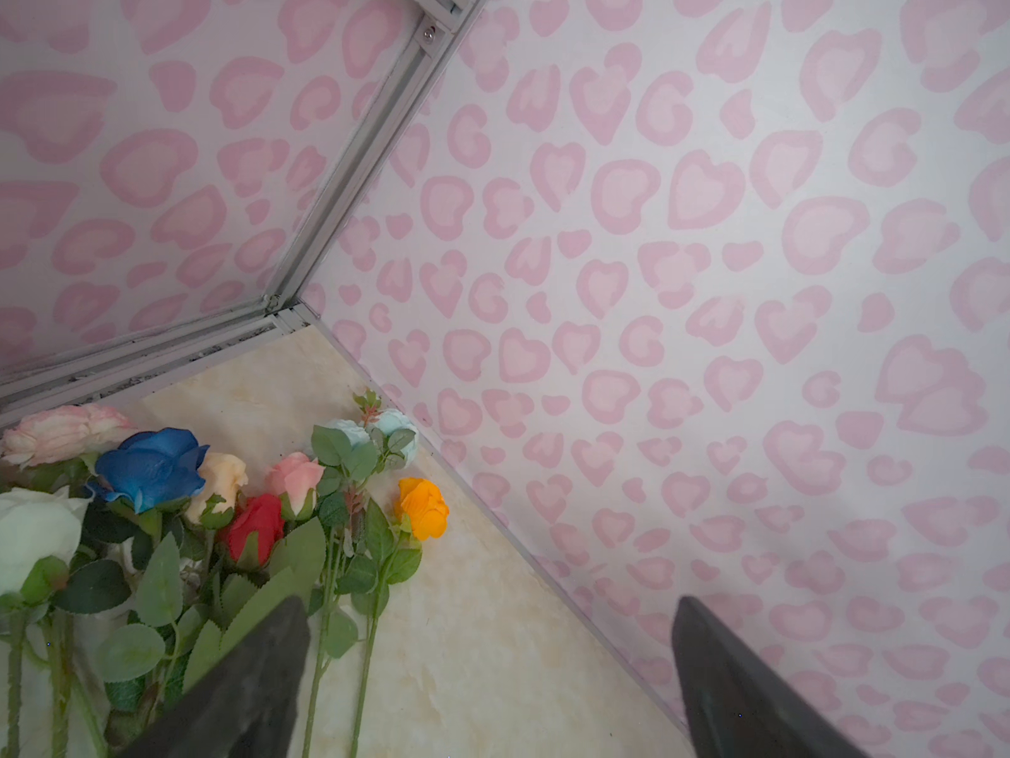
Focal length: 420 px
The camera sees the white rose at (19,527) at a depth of 9 inches.
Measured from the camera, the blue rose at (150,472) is 11 inches away.
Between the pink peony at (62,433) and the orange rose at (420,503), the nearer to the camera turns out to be the pink peony.
